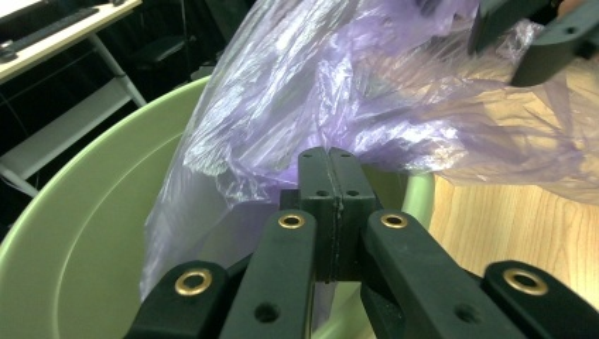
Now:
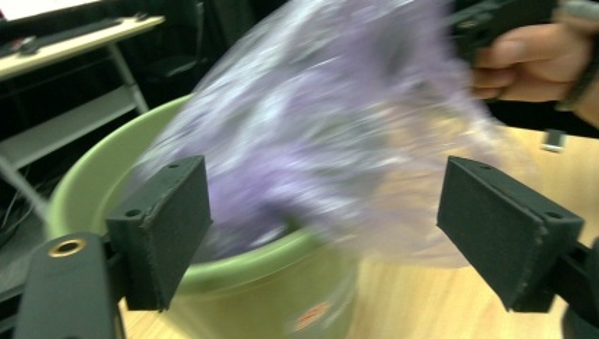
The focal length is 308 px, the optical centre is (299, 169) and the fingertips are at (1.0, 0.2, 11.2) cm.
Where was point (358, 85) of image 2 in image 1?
[443, 61]
